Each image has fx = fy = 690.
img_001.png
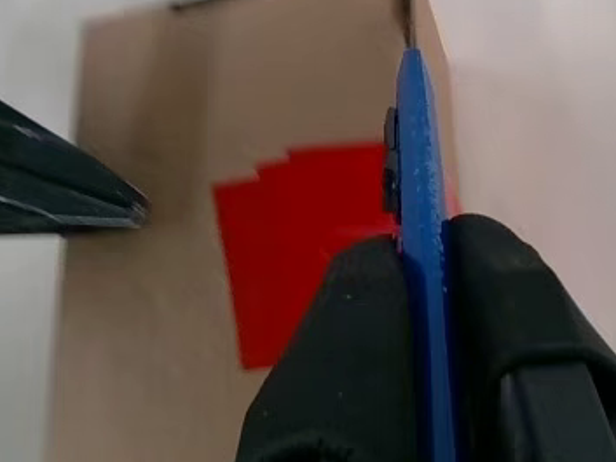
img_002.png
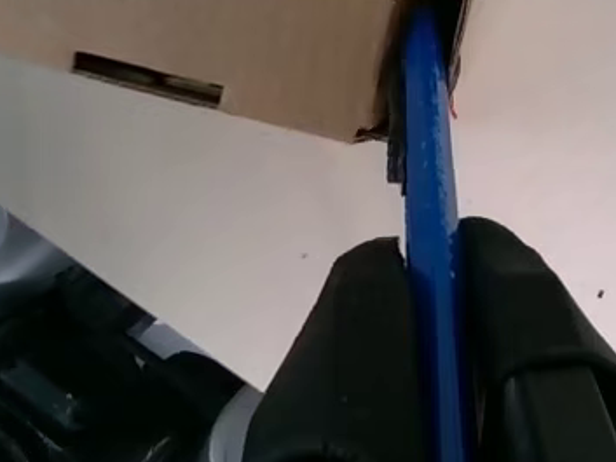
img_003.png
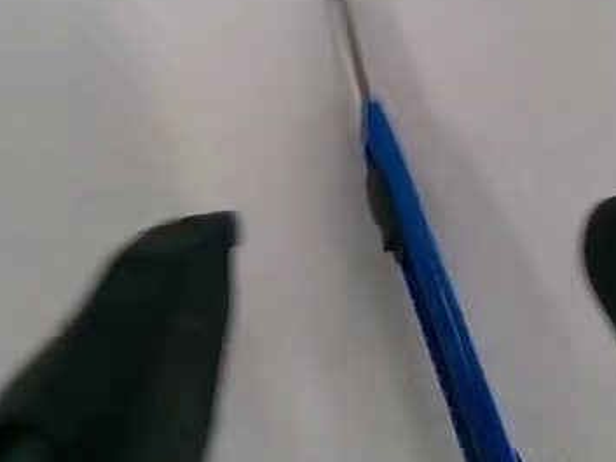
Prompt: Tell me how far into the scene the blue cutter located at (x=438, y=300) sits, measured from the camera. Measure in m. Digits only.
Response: 0.121

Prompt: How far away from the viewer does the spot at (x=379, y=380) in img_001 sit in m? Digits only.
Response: 0.061

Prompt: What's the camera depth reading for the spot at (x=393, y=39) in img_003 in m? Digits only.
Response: 0.178

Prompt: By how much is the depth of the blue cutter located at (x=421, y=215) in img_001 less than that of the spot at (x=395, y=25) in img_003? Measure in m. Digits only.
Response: 0.098

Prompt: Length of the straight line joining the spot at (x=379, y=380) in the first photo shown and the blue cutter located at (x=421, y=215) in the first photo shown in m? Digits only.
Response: 0.027

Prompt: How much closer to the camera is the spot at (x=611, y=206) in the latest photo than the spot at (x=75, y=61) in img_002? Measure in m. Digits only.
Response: 0.037

